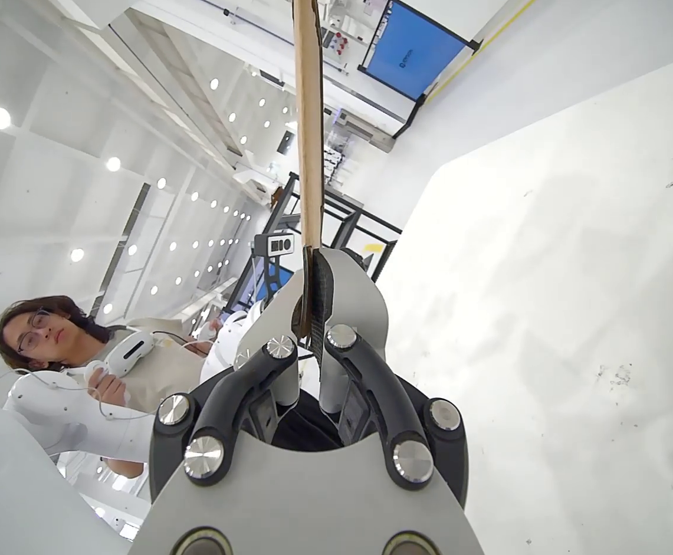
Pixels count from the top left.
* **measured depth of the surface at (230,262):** 626.1 centimeters.
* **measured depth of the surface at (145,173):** 419.3 centimeters.
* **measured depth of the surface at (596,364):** 22.1 centimeters.
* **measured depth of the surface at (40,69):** 227.7 centimeters.
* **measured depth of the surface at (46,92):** 243.9 centimeters.
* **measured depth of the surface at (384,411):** 7.0 centimeters.
